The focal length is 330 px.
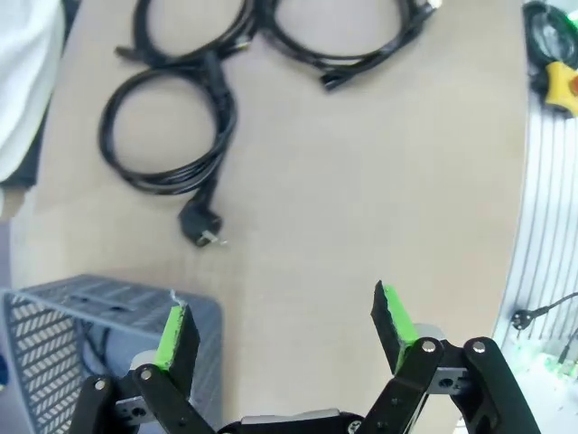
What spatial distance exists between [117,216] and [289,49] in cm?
26.0

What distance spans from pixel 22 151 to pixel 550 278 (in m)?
0.87

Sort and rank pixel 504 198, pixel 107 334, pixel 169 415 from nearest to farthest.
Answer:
pixel 169 415
pixel 504 198
pixel 107 334

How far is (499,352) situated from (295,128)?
276 mm

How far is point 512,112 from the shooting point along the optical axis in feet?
0.98

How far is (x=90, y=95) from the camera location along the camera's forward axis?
0.33 meters

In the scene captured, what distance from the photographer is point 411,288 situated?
32.1 cm

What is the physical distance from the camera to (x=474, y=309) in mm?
318

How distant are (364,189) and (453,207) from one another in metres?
0.10

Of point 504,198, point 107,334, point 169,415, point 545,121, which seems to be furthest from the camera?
point 545,121

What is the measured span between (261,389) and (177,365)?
10.93 inches

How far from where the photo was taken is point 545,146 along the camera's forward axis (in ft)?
1.41

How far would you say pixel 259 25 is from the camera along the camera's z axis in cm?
30.3

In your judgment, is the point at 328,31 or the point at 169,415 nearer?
the point at 169,415

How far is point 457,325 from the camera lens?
0.32 metres

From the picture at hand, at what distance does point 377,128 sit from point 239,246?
0.599 feet

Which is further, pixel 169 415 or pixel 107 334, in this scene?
pixel 107 334

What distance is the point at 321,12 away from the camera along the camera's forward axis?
305mm

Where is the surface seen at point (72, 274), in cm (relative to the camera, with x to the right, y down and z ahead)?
(-27.7, 6.6, 35.0)

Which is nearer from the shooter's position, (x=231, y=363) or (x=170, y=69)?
(x=170, y=69)

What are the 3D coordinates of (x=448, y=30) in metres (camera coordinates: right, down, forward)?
(0.179, -0.216, 0.296)

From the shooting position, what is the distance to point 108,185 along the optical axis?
0.34 metres

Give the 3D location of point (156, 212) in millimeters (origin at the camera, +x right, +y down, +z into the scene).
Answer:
(-145, -10, 335)
